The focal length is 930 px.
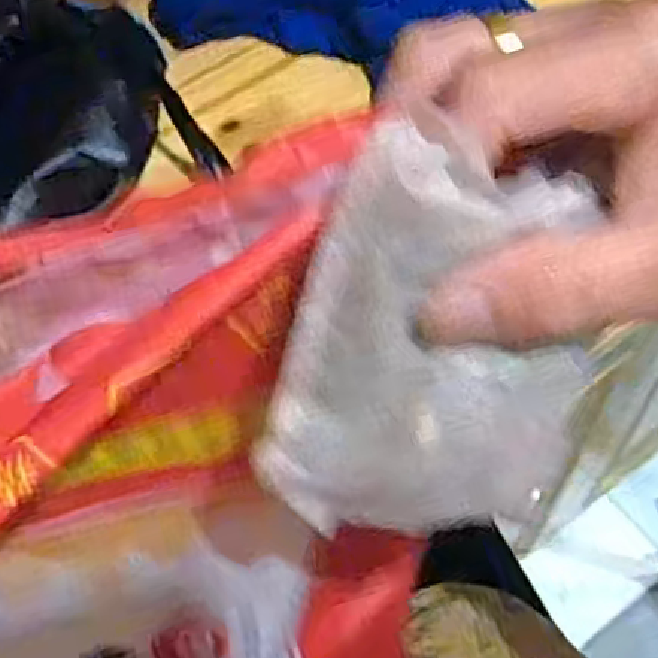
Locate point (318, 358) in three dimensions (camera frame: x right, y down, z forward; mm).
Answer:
(-3, 6, 216)

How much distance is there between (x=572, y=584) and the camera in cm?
177.8

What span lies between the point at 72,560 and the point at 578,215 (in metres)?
0.182

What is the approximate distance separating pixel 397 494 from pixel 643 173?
94 mm

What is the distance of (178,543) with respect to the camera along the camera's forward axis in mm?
300

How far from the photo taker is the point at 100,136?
1.322ft

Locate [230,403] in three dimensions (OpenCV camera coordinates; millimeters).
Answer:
(-27, 19, 256)

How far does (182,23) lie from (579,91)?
0.360m

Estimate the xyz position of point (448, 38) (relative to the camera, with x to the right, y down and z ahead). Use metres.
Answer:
(0.028, -0.069, 0.216)

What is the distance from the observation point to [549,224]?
0.686ft

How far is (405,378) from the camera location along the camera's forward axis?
8.59 inches

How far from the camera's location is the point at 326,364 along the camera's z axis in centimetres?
21.6

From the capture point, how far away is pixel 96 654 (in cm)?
30.8

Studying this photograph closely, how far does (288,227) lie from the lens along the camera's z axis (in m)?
0.213

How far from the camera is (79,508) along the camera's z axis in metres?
0.277

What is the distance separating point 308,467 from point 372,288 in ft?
0.161
